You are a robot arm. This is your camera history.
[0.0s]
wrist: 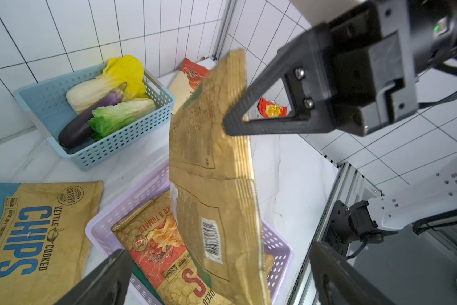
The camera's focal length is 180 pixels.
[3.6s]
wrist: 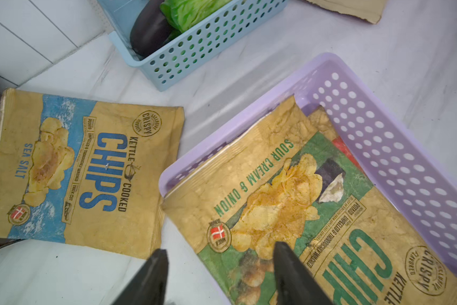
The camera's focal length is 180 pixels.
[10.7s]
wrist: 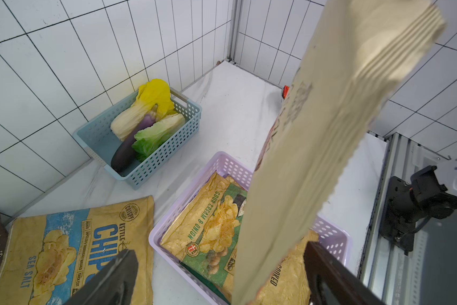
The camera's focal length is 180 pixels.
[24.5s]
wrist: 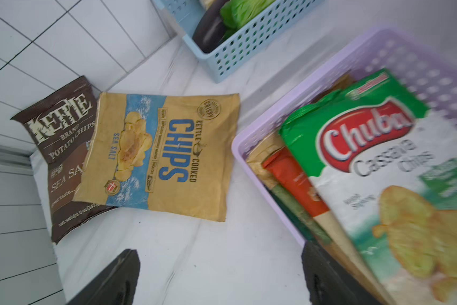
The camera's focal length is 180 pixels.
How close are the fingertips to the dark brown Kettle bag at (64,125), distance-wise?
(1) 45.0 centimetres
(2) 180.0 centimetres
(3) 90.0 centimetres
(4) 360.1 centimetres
(1)
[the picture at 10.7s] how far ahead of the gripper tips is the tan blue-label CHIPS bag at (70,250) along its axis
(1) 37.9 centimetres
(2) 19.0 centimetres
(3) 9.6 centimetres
(2)
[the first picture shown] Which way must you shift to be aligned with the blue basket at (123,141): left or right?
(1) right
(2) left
(2)
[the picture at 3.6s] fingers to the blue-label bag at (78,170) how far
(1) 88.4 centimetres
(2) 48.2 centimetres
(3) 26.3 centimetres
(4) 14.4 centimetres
(3)
